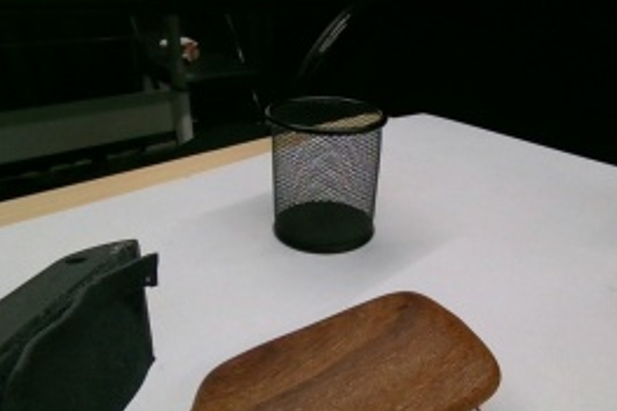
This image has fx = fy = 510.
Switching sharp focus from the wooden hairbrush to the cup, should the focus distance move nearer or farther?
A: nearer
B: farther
B

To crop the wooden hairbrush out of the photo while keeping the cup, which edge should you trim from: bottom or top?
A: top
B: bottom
B

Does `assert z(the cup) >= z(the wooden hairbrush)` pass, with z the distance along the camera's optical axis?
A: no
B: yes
B

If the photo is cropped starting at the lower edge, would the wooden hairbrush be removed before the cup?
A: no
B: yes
B

